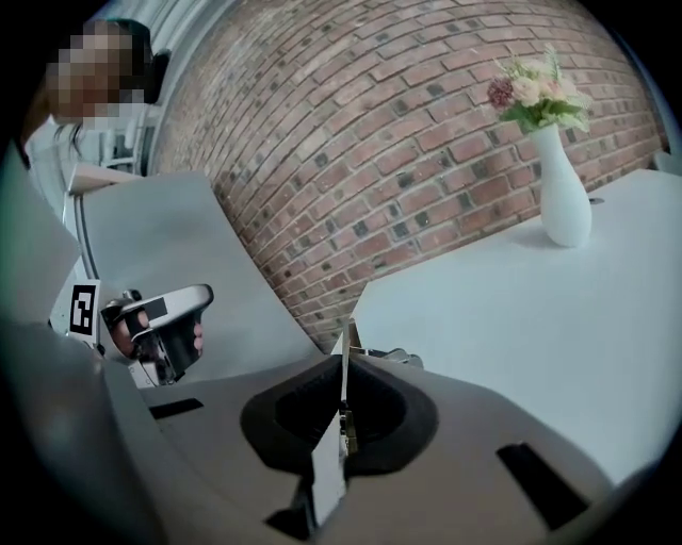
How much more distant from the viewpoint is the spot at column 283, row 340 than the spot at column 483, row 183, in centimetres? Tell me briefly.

My estimate is 28.6 centimetres.

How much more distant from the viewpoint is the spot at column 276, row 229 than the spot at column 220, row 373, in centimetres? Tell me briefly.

My estimate is 22.5 centimetres.

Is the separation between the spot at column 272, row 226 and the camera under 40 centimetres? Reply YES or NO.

NO

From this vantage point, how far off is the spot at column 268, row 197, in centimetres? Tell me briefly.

The spot at column 268, row 197 sits about 53.8 centimetres away.

